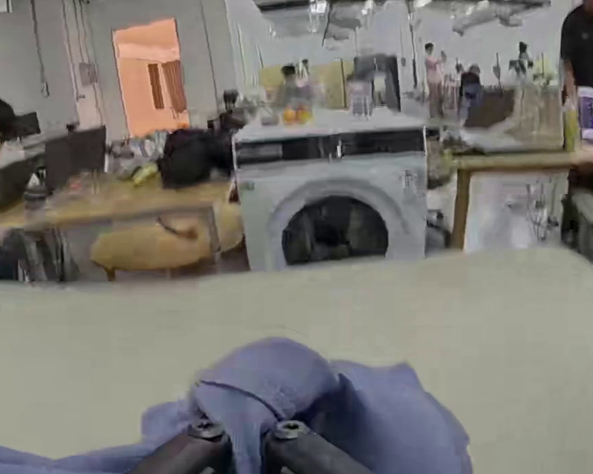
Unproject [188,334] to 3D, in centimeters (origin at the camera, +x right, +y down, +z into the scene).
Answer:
(-19.8, 18.2, 68.6)

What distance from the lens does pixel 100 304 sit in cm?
80.1

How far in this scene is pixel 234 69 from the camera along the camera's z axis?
18.596 ft

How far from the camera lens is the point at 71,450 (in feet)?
1.349

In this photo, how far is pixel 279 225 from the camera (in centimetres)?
122.8

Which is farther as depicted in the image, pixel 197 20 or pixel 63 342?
pixel 197 20

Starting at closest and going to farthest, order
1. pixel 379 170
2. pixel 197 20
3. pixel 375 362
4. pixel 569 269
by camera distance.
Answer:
pixel 375 362 → pixel 569 269 → pixel 379 170 → pixel 197 20

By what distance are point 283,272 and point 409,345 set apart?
386 millimetres

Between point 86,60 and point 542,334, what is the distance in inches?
259.79

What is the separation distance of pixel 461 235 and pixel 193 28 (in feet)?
18.593

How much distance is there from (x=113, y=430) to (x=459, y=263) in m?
0.793

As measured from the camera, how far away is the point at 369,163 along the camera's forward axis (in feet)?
3.721

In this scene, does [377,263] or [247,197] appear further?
[247,197]

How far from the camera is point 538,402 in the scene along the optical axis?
1.465 ft

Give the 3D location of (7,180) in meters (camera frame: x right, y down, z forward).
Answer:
(-0.976, -0.199, 1.060)

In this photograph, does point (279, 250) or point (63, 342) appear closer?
point (63, 342)

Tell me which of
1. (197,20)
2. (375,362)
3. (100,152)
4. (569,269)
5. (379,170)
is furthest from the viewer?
(197,20)

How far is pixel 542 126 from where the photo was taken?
3.540 feet

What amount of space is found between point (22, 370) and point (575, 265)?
1212 millimetres

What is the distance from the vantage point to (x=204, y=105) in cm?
581.0

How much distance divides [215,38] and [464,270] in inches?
229.67

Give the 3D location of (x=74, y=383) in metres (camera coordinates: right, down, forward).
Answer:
(-0.365, 0.249, 0.546)

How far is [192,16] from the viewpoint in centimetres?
529.1
